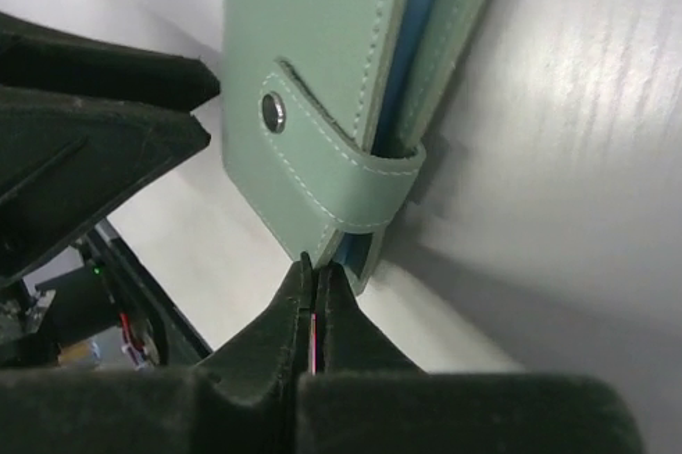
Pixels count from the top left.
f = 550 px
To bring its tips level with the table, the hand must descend 2.0 centimeters.
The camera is 8.9 centimeters above the table.
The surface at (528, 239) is 0.0 centimeters above the table.
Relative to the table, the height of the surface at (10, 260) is 8.4 centimeters.
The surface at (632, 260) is 0.0 centimeters above the table.
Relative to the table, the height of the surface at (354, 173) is 2.6 centimeters.
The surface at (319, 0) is 2.1 centimeters above the table.
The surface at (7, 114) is 7.2 centimeters above the table.
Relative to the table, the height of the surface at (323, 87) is 2.3 centimeters.
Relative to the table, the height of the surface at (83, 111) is 5.4 centimeters.
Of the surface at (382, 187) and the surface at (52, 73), the surface at (52, 73) is higher.
